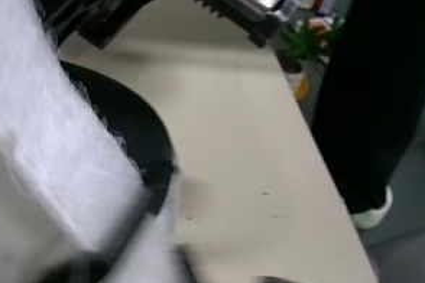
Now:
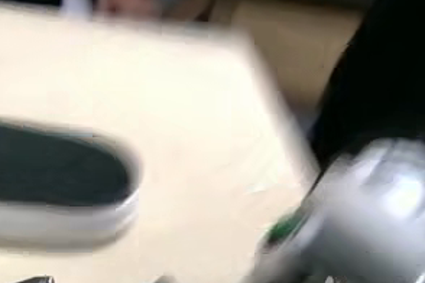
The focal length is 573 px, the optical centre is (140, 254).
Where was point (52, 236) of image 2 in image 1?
out of view
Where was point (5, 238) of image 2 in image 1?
out of view
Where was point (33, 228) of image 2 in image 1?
out of view
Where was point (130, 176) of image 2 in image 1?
out of view
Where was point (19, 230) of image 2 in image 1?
out of view
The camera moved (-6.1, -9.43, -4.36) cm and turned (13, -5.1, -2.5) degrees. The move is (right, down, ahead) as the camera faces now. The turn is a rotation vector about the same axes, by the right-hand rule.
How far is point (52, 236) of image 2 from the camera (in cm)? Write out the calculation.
In image 1: out of view, so can't triangulate
Depth ≈ 30.5 cm
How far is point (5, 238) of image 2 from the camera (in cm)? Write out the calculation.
In image 1: out of view, so can't triangulate
Depth ≈ 30.3 cm
